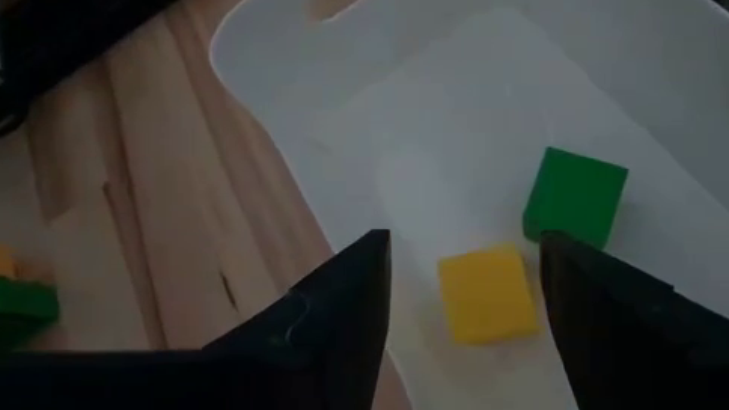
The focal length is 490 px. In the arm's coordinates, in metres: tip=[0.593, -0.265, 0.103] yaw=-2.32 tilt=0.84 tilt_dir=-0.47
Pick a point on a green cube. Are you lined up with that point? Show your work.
Green cube: pixel (574, 198)
Spot straight below the gripper: (511, 299)
Gap right in the image ~ 0.025 m
Gap up in the image ~ 0.033 m
Image right, in the arm's axes = (cos(yaw), sin(yaw)) = (cos(-2.32), sin(-2.32)) = (-0.681, -0.732)
Image up, in the arm's axes = (-sin(yaw), cos(yaw)) = (0.732, -0.681)
Move = gap right * image right + gap up * image up = 0.025 * (-0.681, -0.732) + 0.033 * (0.732, -0.681) = (0.007, -0.041) m
Goal = tip + move = (0.593, -0.265) + (0.007, -0.041) = (0.600, -0.306) m
Distance to move = sqrt(0.007**2 + (-0.041)**2) = 0.042 m
Lined up (within 0.02 m)? 0.042 >= 0.02, so no
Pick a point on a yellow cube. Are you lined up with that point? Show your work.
Yellow cube: pixel (485, 291)
Spot straight below the gripper: (511, 299)
Gap right in the image ~ -0.009 m
Gap up in the image ~ 0.002 m
Image right, in the arm's axes = (cos(yaw), sin(yaw)) = (cos(-2.32), sin(-2.32)) = (-0.681, -0.732)
Image up, in the arm's axes = (-sin(yaw), cos(yaw)) = (0.732, -0.681)
Move = gap right * image right + gap up * image up = -0.009 * (-0.681, -0.732) + 0.002 * (0.732, -0.681) = (0.008, 0.005) m
Goal = tip + move = (0.593, -0.265) + (0.008, 0.005) = (0.601, -0.260) m
Distance to move = sqrt(0.008**2 + 0.005**2) = 0.009 m
Lined up (within 0.02 m)? 0.009 < 0.02, so yes
